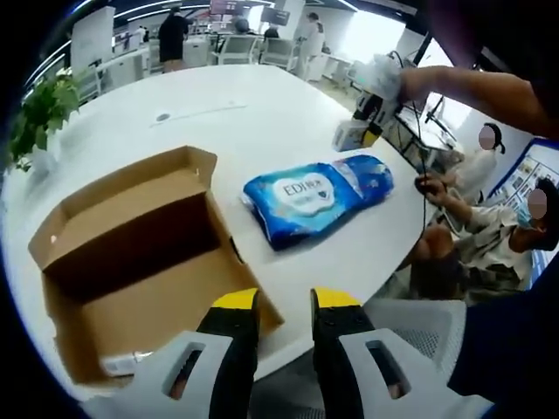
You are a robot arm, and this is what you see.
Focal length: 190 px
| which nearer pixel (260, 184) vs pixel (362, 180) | pixel (260, 184) |
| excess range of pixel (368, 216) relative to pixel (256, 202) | 9 centimeters |
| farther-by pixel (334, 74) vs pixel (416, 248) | 293 centimeters |
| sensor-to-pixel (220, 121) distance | 41 centimeters |
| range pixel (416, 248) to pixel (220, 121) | 90 centimeters |
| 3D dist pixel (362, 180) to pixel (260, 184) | 20 centimeters |
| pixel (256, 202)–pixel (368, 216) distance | 23 centimeters |
